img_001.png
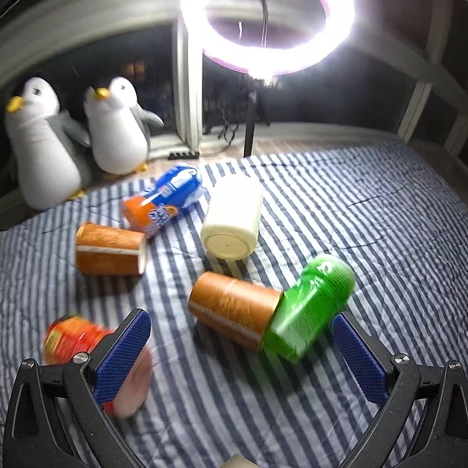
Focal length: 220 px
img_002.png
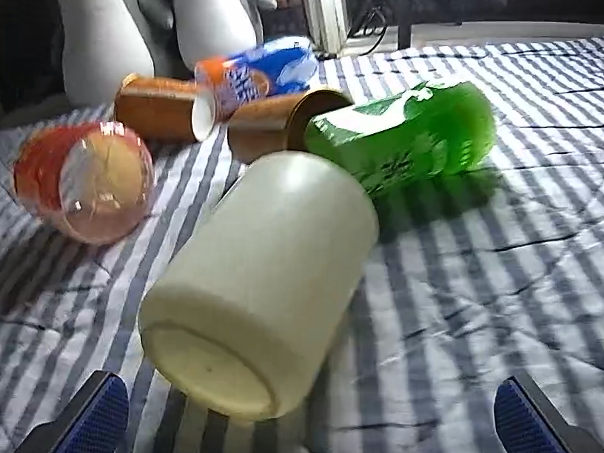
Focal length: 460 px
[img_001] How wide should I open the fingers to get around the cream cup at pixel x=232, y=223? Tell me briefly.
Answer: The cream cup at pixel x=232, y=223 is roughly 6.7 cm across.
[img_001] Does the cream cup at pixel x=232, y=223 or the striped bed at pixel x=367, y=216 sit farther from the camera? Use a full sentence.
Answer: Of the cream cup at pixel x=232, y=223 and the striped bed at pixel x=367, y=216, the camera is farther from the striped bed.
